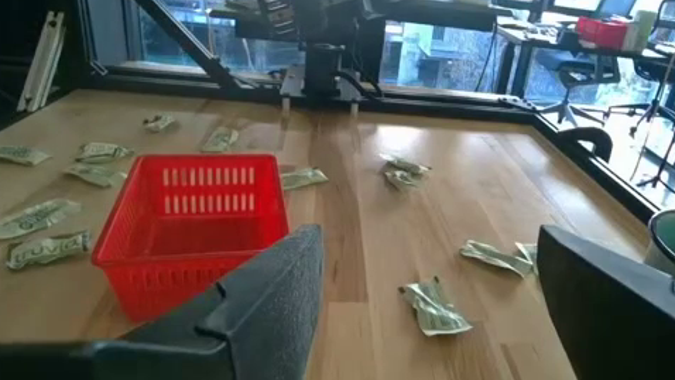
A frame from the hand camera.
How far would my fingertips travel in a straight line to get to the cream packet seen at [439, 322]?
23.8 cm
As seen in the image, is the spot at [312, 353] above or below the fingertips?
below
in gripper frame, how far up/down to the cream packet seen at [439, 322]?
16.4 cm down
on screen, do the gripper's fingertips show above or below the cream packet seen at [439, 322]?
above
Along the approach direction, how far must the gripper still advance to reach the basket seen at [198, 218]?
26.3 cm
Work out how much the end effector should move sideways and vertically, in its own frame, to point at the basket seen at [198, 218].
18.0 cm left / 12.9 cm down
